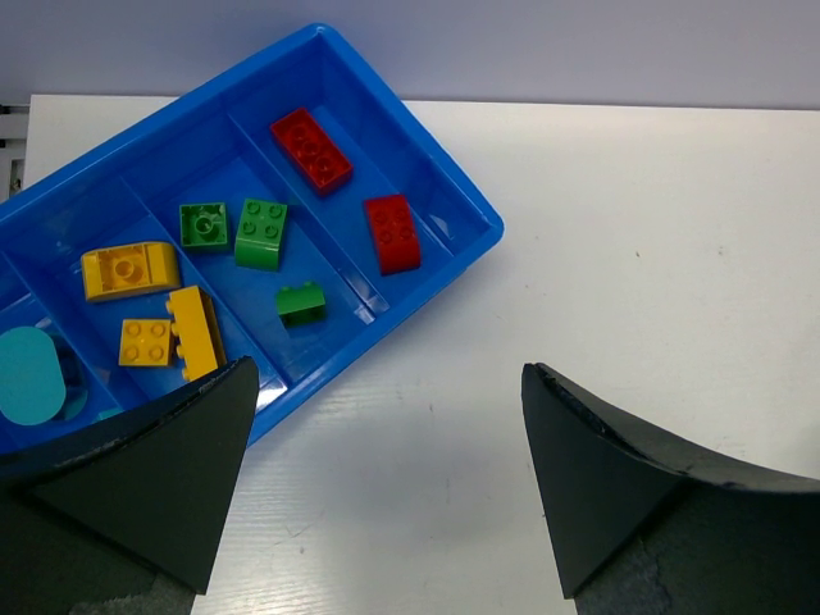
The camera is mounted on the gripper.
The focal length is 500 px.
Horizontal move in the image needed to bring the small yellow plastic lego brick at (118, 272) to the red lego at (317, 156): right.
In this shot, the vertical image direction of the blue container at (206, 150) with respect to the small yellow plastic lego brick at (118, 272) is up.
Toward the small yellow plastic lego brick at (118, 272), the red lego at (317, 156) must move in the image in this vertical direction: down.
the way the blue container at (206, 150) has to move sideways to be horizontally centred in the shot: right.
